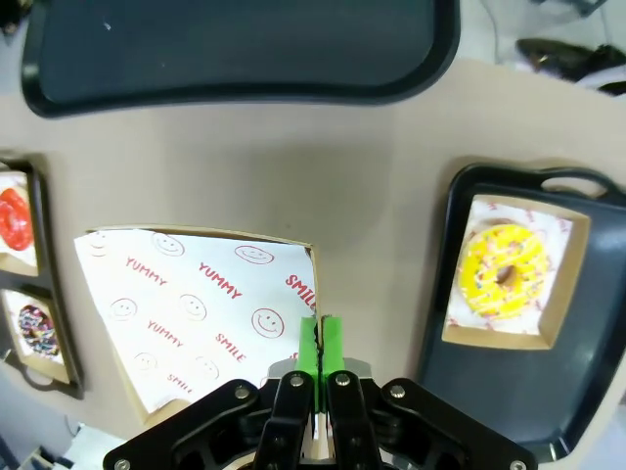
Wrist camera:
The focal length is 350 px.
the point at (32, 311) distance from lens ... 406 mm
the point at (257, 114) distance from lens ... 326 mm
the point at (140, 170) distance from lens ... 358 mm
the point at (441, 361) distance from lens ... 363 mm
the point at (164, 39) distance from lens ... 313 mm
